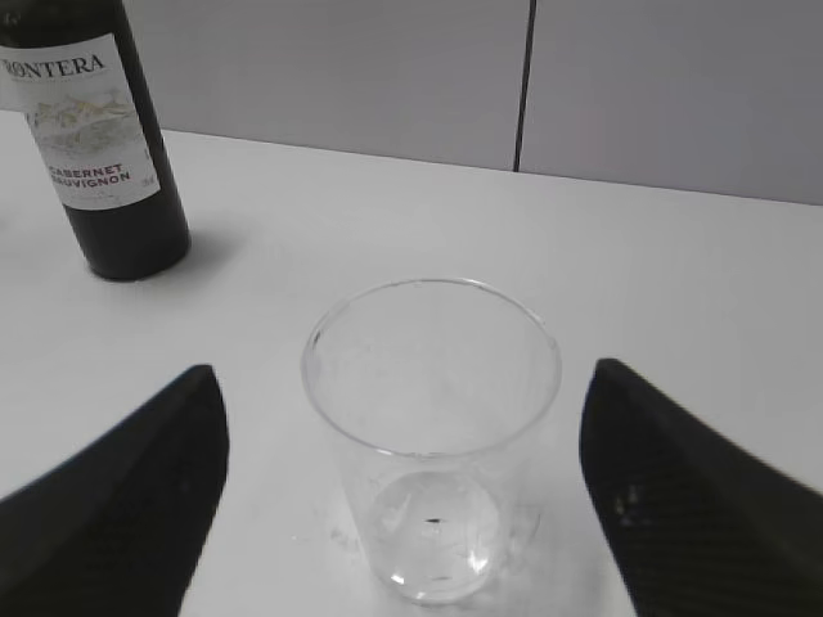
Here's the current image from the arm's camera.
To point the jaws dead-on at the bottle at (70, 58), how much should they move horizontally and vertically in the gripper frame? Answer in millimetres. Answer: 146 millimetres left, 48 millimetres up
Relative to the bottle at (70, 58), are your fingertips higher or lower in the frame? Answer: lower
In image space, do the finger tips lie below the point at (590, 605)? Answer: no
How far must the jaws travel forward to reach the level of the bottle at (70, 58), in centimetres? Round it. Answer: about 20 centimetres
